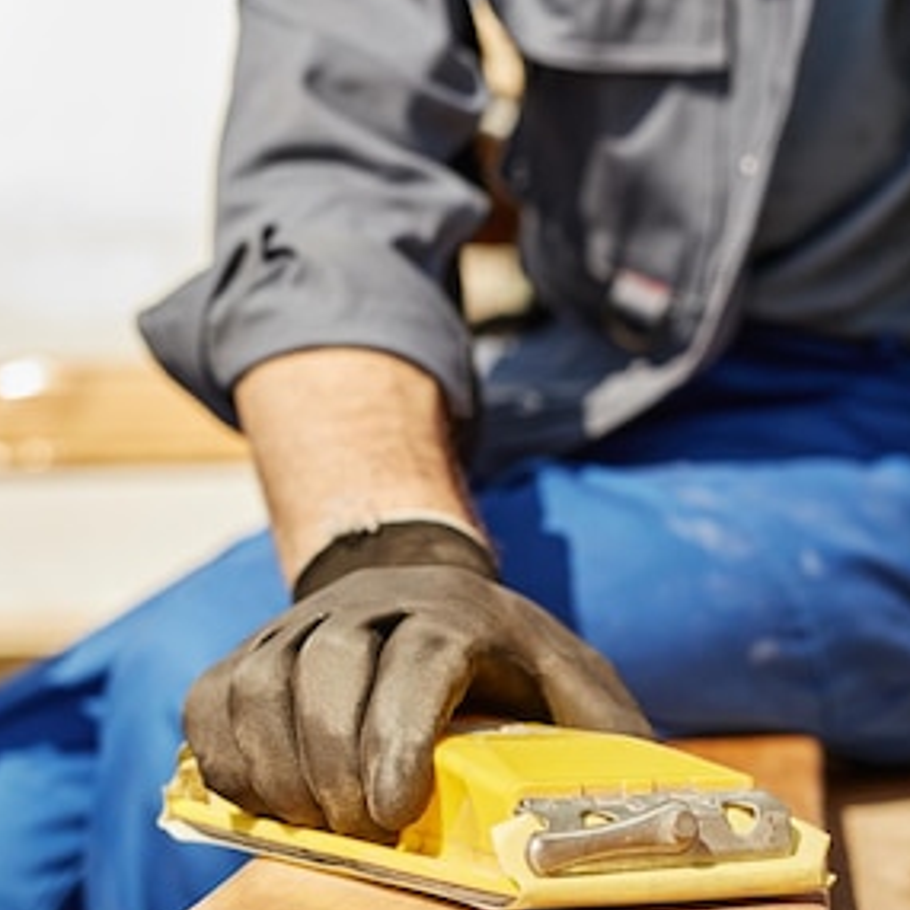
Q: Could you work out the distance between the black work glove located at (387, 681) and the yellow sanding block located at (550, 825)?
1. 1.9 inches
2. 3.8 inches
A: 2
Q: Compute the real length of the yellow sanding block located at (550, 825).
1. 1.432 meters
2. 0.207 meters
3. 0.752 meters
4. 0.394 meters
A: 2
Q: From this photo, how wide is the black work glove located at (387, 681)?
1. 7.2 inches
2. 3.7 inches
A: 2
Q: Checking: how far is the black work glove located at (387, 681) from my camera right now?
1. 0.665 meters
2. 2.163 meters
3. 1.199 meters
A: 3
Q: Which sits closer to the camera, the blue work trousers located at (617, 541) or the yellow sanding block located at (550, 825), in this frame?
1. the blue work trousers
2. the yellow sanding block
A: 2
